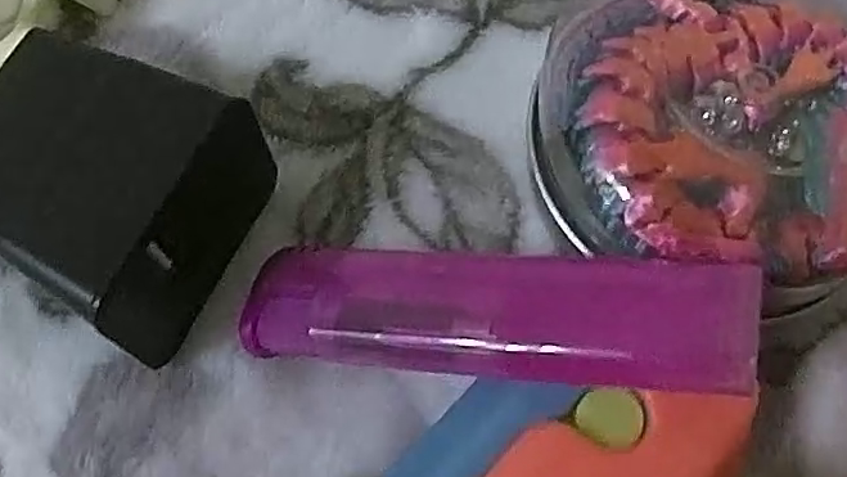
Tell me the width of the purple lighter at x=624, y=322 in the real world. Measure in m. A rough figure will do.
0.02 m.
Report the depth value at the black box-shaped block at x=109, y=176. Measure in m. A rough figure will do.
0.11 m.
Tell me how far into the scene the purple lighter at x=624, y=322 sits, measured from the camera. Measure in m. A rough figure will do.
0.11 m.
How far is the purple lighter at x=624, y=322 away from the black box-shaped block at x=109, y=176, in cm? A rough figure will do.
8 cm.
